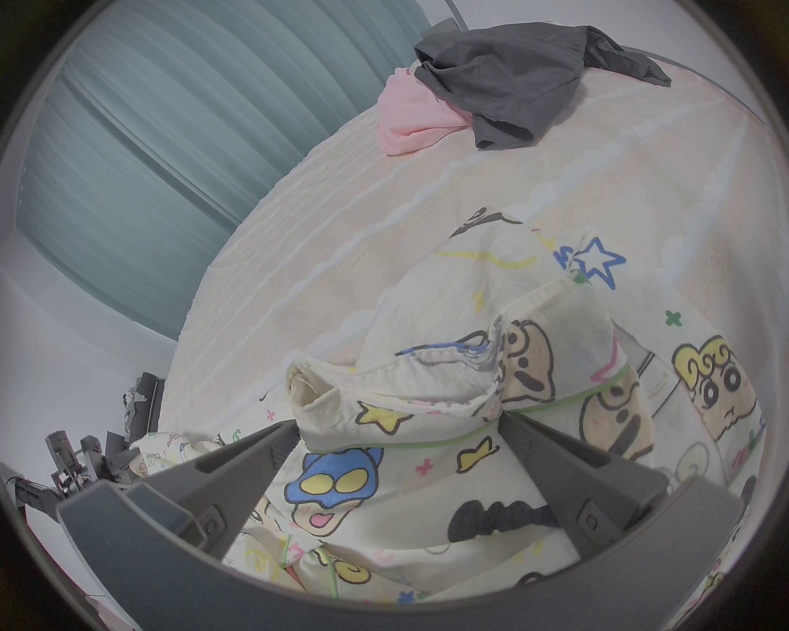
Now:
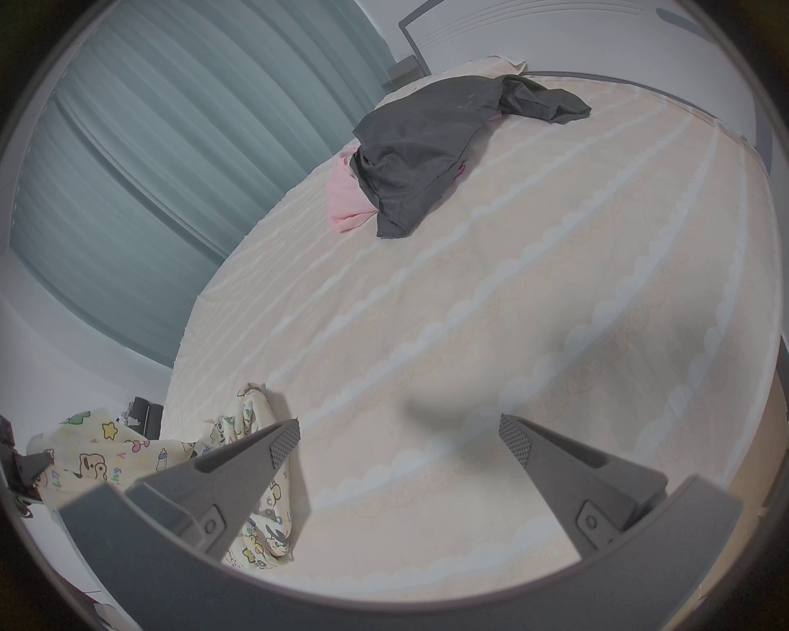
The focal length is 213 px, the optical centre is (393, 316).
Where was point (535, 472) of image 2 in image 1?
on the gripper
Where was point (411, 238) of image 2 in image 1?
[538, 148]
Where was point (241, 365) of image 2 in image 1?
[243, 340]
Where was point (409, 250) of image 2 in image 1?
[546, 159]
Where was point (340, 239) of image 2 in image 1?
[402, 161]
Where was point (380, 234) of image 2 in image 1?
[481, 144]
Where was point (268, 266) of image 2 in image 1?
[288, 215]
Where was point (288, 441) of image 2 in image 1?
on the gripper
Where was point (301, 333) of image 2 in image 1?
[346, 286]
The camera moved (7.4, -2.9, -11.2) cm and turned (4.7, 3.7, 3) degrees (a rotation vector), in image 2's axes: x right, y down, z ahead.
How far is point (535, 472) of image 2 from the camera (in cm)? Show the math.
In image 1: it moves with the camera, so can't triangulate
Depth ~ 5.9 cm
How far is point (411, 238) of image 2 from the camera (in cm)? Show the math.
In image 1: (538, 148)
Lens distortion: too large to triangulate
Depth ~ 24.2 cm
